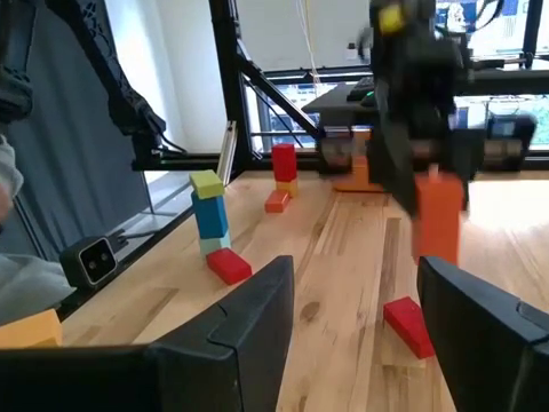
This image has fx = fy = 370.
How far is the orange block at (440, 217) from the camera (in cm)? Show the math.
Actual size ~ 2.8 cm
Edges: (419, 216), (460, 219)
Apparent size = sqrt((460 - 419)**2 + (219 - 216)**2) = 41 px
Depth = focal length * actual size / apparent size = 370 * 2.8 / 41 = 25.3 cm
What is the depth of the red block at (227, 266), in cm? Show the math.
Actual size ~ 3.3 cm
Edges: (218, 276), (238, 255)
Apparent size = sqrt((238 - 218)**2 + (276 - 255)**2) = 29 px
Depth = focal length * actual size / apparent size = 370 * 3.3 / 29 = 42.1 cm
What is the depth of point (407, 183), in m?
0.27
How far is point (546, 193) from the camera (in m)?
0.60
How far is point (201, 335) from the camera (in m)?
0.06
